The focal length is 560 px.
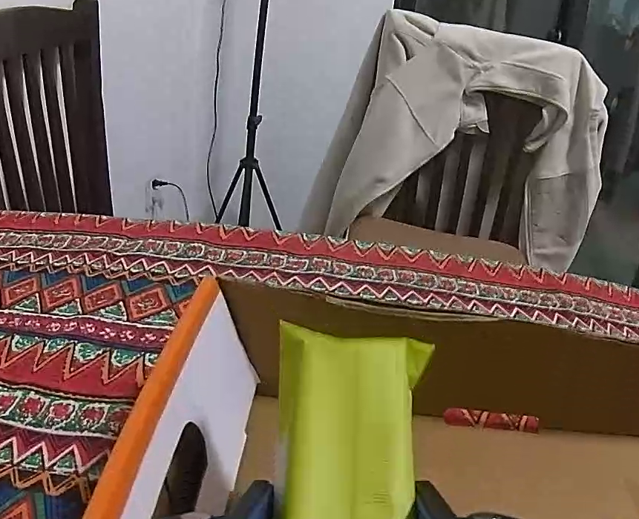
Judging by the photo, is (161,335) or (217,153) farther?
(217,153)

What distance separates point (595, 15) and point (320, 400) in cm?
235.6

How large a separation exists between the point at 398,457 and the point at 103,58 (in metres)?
1.077

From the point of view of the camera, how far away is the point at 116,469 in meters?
0.154

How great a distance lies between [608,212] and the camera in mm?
2108

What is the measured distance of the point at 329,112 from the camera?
5.442 feet

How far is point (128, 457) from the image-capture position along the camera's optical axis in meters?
0.160

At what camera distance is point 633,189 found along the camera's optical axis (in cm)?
201.4

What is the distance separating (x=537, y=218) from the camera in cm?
111.9

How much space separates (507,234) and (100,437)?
1060 millimetres

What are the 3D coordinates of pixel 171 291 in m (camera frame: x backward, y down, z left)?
(-0.398, 0.021, 0.108)

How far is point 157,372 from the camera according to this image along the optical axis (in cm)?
20.0

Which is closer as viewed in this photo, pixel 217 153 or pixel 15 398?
pixel 15 398

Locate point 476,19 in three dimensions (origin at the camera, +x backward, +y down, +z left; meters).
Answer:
(-1.778, -0.865, -0.530)

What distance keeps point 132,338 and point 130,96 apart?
37.84 inches

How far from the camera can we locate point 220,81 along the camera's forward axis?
5.105 ft

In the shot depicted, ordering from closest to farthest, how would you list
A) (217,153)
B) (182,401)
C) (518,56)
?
(182,401) < (518,56) < (217,153)

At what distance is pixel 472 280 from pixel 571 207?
29.46 inches

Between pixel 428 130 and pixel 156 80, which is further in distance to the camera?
pixel 156 80

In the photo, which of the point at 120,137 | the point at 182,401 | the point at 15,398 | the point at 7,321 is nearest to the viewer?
the point at 182,401

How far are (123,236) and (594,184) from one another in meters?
0.968

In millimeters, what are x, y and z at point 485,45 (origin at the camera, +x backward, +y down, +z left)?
(-1033, -444, -323)

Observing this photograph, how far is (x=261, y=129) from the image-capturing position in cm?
165.1
